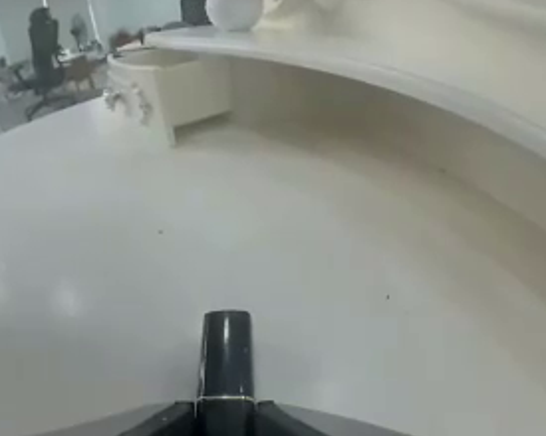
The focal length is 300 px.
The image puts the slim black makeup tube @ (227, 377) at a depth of 4 inches.
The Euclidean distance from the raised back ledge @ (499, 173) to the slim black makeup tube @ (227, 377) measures 10 inches.
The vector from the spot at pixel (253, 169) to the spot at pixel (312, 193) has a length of 2 inches.
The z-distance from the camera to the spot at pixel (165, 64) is 13 inches.
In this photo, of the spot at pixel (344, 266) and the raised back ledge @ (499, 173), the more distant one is the raised back ledge @ (499, 173).
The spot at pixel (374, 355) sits 5 inches from the camera.
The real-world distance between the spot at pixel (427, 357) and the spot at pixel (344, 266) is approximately 3 inches.
